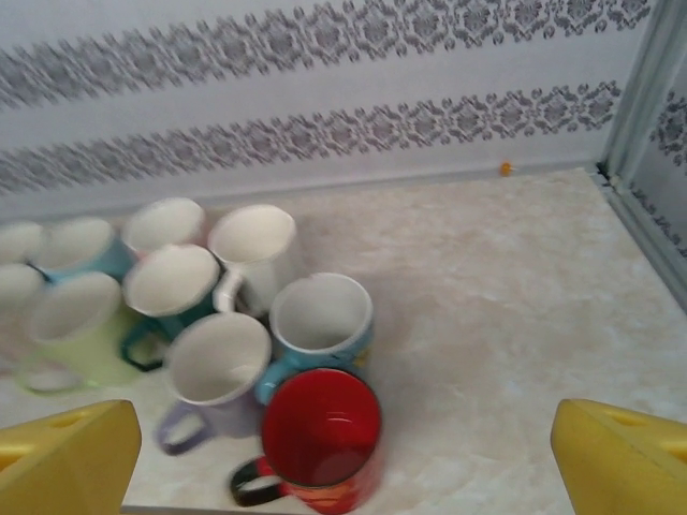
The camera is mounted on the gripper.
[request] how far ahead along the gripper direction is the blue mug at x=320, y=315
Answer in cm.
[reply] Around 25.7 cm to go.
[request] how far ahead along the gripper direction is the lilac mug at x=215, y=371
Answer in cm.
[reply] Around 24.4 cm to go.
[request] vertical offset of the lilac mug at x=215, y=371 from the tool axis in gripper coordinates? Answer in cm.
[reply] It's 19.3 cm down.
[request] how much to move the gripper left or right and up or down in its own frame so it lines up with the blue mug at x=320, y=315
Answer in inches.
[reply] The gripper should go 0.8 in to the left and 5.5 in down.
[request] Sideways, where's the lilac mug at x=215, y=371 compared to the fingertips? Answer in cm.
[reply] From here, 12.0 cm to the left.
